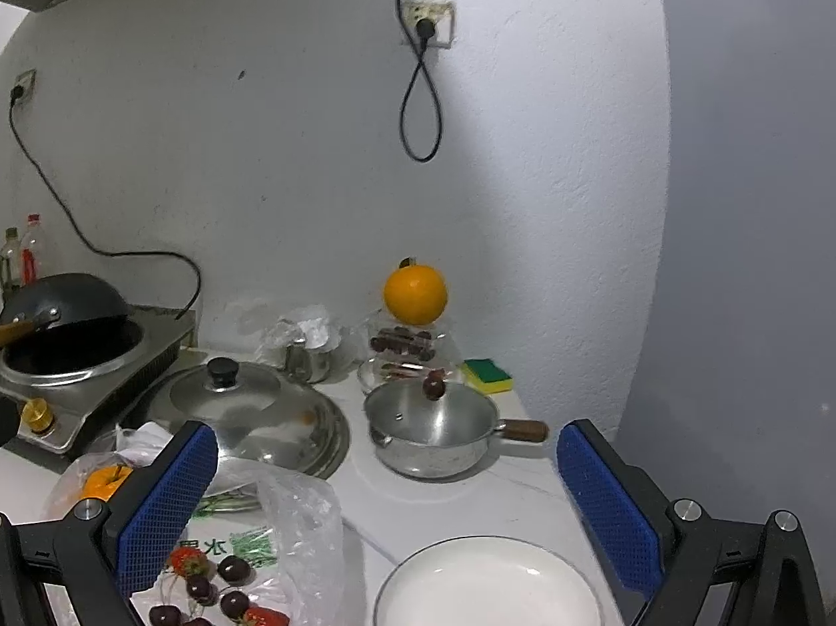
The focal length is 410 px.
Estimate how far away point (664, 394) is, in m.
0.471
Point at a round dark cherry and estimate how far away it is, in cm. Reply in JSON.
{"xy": [235, 604], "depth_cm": 24.6}
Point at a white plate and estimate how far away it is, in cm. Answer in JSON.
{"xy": [483, 625], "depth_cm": 25.4}
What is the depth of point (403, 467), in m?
0.456
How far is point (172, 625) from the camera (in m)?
0.213
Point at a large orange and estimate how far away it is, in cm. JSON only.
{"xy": [417, 297], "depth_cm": 58.4}
